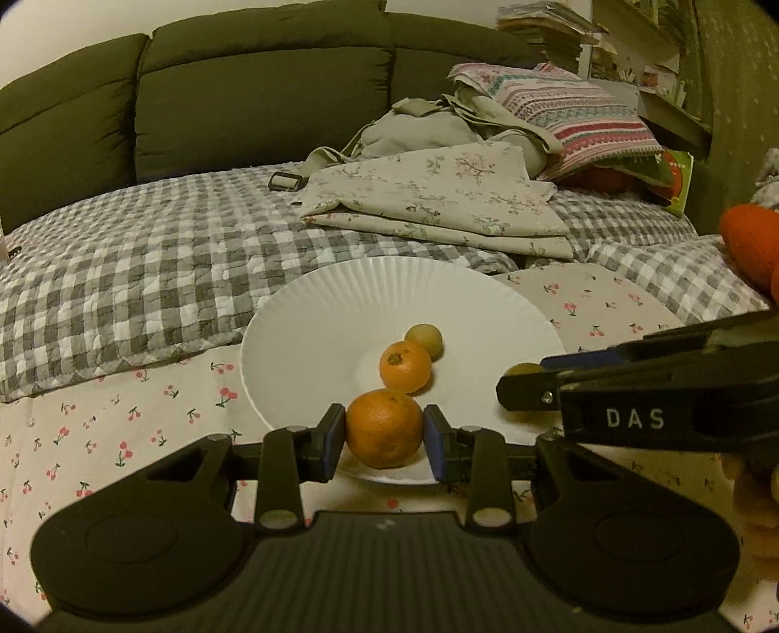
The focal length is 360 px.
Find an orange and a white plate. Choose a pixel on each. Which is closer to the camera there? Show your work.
Orange: at (382, 418), depth ≈ 14.0 cm
White plate: at (312, 348), depth ≈ 24.7 cm
Comparison: 14.0 < 24.7
Answer: orange
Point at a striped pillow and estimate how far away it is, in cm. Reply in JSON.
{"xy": [596, 128], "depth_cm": 45.5}
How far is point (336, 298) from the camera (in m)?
0.284
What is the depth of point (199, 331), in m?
0.257
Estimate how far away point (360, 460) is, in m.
0.148
